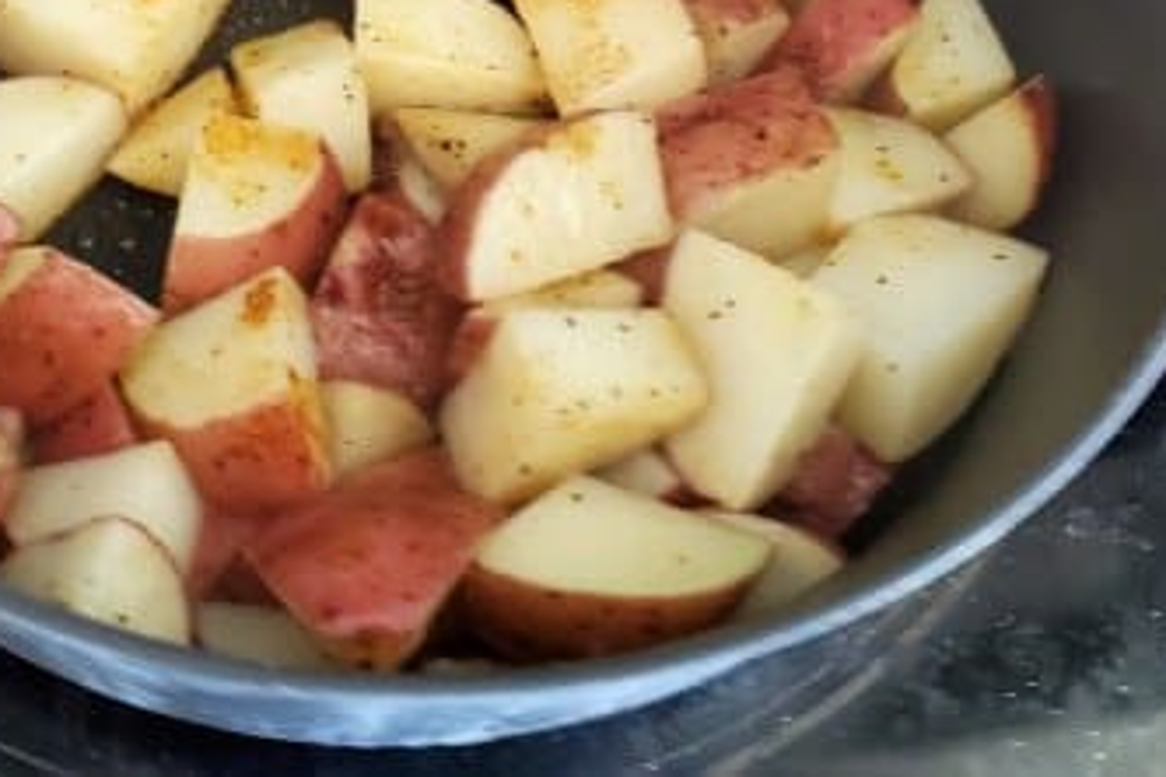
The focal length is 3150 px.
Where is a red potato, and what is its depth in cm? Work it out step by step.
Location: (604, 575)
Edges: (463, 589), (768, 554)
Span in pixels = sqrt((768 - 463)**2 + (589 - 554)**2) = 307 px
Actual span ~ 4.3 cm
Distance from the camera = focal length * actual span / span in pixels = 3150 * 4.3 / 307 = 44.1 cm
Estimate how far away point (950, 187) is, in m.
0.505
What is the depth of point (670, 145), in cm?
50.0
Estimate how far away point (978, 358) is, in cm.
48.3
